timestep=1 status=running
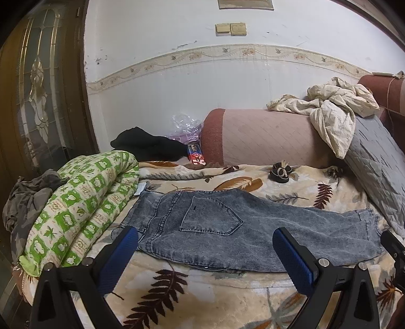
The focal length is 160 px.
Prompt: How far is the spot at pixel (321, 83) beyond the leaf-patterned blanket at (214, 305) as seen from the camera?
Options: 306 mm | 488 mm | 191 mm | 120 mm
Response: 488 mm

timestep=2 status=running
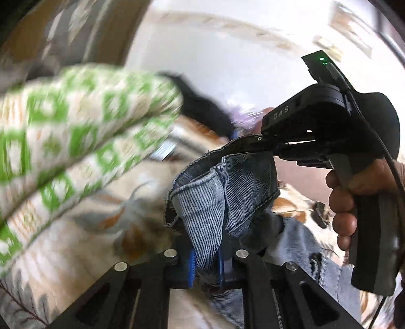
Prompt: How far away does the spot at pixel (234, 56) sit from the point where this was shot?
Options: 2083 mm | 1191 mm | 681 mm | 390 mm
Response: 681 mm

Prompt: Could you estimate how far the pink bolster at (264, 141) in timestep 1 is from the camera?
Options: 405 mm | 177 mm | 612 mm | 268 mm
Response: 612 mm

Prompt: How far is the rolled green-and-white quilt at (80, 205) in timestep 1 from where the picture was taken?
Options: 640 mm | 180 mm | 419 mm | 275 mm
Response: 275 mm

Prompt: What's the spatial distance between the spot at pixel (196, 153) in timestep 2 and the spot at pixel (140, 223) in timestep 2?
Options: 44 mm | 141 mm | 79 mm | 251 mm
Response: 251 mm

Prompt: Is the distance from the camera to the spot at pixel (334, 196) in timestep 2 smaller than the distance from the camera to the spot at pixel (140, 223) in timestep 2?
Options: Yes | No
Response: Yes

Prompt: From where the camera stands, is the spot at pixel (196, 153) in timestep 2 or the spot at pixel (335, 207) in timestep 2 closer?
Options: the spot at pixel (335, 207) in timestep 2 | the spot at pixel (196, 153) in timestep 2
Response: the spot at pixel (335, 207) in timestep 2

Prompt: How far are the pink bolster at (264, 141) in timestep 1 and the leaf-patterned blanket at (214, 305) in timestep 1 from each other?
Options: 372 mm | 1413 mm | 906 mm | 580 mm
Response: 580 mm

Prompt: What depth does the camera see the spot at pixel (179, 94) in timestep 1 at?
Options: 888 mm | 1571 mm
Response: 888 mm

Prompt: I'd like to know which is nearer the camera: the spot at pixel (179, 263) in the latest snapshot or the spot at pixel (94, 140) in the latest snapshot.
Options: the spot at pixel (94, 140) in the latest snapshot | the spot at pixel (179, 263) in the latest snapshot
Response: the spot at pixel (179, 263) in the latest snapshot

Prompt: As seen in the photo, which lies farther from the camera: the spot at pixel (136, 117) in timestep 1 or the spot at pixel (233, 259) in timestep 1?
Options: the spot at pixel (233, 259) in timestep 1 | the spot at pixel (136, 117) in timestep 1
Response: the spot at pixel (136, 117) in timestep 1

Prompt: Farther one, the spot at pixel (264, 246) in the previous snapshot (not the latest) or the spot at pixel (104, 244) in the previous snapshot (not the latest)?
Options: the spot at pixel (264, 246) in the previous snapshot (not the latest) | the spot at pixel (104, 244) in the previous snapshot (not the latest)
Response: the spot at pixel (104, 244) in the previous snapshot (not the latest)

